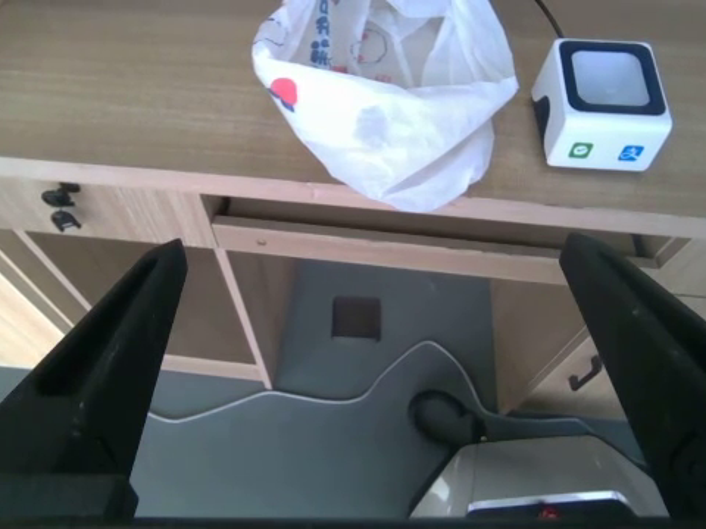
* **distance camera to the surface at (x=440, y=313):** 1.170 m
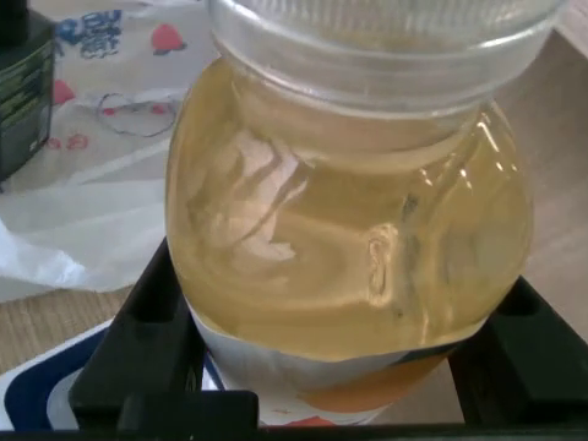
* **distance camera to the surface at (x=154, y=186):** 0.314 m
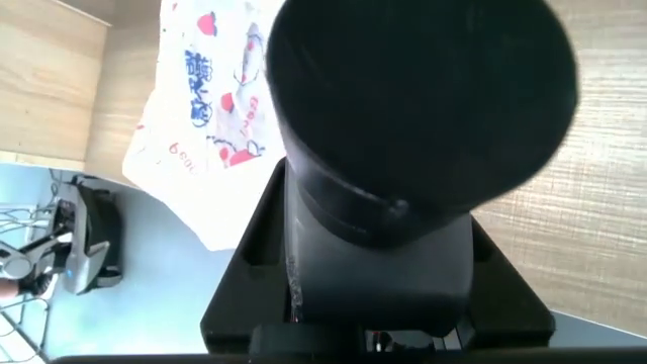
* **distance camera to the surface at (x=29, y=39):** 0.627 m
